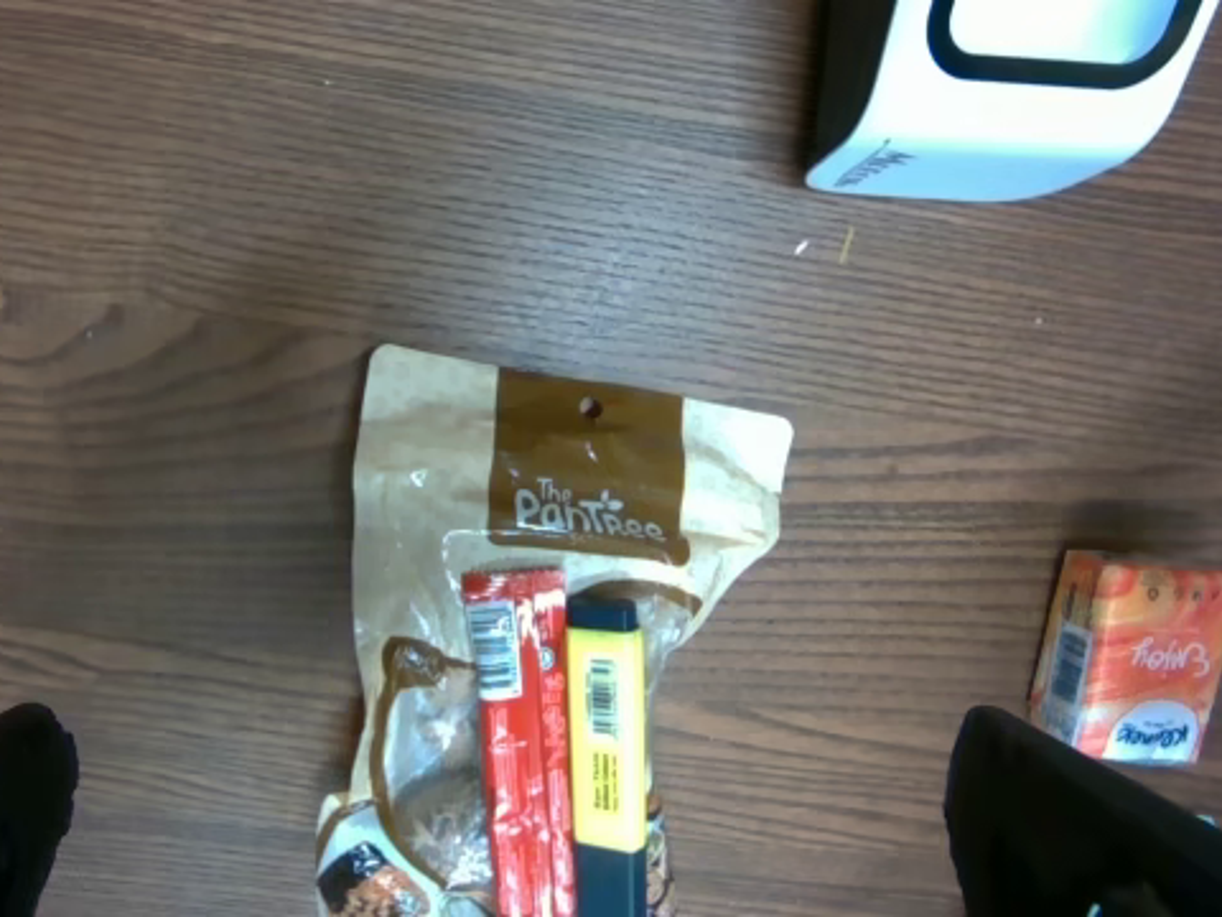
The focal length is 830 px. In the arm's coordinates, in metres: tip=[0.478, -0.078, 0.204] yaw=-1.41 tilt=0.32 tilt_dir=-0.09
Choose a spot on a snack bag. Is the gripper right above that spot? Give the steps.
Snack bag: pixel (596, 482)
Going straight down, the gripper lands at: (447, 486)
Error right in the image ≈ 0.050 m
Error up in the image ≈ -0.001 m
Image right, in the arm's axes = (cos(yaw), sin(yaw)) = (cos(-1.41), sin(-1.41)) = (0.160, -0.987)
Image up, in the arm's axes = (-sin(yaw), cos(yaw)) = (0.987, 0.160)
Move = error right × image right + error up × image up = 0.050 × (0.160, -0.987) + (-0.001) × (0.987, 0.160) = (0.007, -0.050) m
Target = tip + move = (0.478, -0.078) + (0.007, -0.050) = (0.485, -0.128) m
Distance to move = √(0.007² + (-0.050)²) = 0.050 m
Lined up (within 0.02 m)? 0.050 ≥ 0.02, so no
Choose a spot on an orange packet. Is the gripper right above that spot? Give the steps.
Orange packet: pixel (1134, 650)
Going straight down, the gripper lands at: (447, 486)
Error right in the image ≈ 0.248 m
Error up in the image ≈ -0.062 m
Image right, in the arm's axes = (cos(yaw), sin(yaw)) = (cos(-1.41), sin(-1.41)) = (0.160, -0.987)
Image up, in the arm's axes = (-sin(yaw), cos(yaw)) = (0.987, 0.160)
Move = error right × image right + error up × image up = 0.248 × (0.160, -0.987) + (-0.062) × (0.987, 0.160) = (-0.022, -0.255) m
Target = tip + move = (0.478, -0.078) + (-0.022, -0.255) = (0.456, -0.333) m
Distance to move = √((-0.022)² + (-0.255)²) = 0.256 m
Lined up (within 0.02 m)? 0.256 ≥ 0.02, so no
